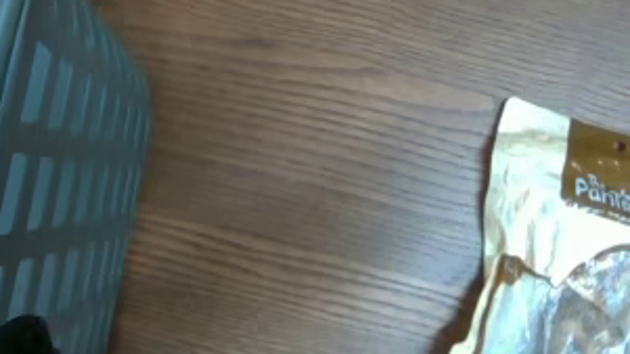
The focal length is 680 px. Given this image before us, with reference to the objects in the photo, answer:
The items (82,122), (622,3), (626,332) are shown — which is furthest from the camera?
(622,3)

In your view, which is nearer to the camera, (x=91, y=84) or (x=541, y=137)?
(x=91, y=84)

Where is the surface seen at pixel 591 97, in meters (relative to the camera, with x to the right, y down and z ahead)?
(0.181, -0.052, 0.425)

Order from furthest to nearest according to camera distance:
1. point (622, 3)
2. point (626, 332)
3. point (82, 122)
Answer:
point (622, 3)
point (626, 332)
point (82, 122)

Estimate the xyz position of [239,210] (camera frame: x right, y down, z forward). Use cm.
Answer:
(-4.6, 2.0, 43.9)

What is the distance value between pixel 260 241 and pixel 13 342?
1.154 feet

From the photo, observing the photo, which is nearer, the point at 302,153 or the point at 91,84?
the point at 91,84

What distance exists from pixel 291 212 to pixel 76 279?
145 millimetres

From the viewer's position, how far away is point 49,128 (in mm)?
256

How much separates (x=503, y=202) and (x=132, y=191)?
21.9 centimetres

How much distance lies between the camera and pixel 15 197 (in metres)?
0.238

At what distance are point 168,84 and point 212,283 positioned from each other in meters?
0.129

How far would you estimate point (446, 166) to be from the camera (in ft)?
1.413

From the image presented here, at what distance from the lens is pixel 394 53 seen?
0.436 metres

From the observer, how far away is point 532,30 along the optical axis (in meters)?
0.430

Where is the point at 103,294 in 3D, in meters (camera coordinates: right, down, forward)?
(-0.111, 0.061, 0.383)

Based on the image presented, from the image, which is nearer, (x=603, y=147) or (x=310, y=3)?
(x=603, y=147)

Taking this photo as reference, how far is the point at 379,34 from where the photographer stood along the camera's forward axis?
43.7 cm

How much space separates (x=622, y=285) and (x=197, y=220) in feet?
0.861

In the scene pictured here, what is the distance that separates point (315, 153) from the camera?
437 mm

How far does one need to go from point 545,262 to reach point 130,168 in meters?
0.246

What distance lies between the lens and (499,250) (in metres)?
0.413

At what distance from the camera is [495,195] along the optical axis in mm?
410
